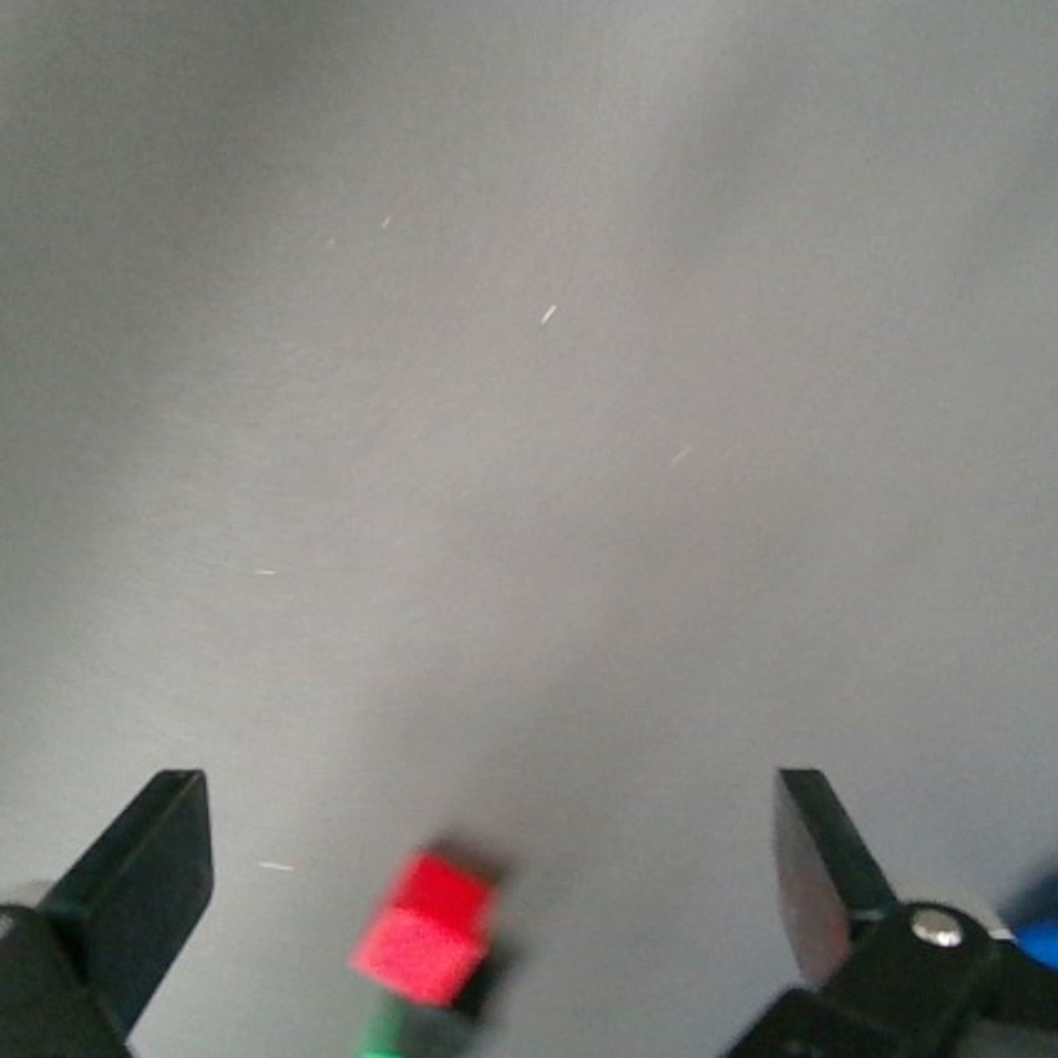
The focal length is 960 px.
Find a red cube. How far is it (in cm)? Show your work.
Pixel: (425, 940)
Edges: (382, 903), (480, 962)
Size in the image = sqrt((480 - 382)**2 + (962 - 903)**2) = 114 px
Physical size ~ 4.4 cm
Depth = focal length * physical size / size in the image = 960 * 4.4 / 114 = 37.1 cm
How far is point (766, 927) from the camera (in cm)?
40.4
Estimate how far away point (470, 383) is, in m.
0.342
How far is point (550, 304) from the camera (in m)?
0.334
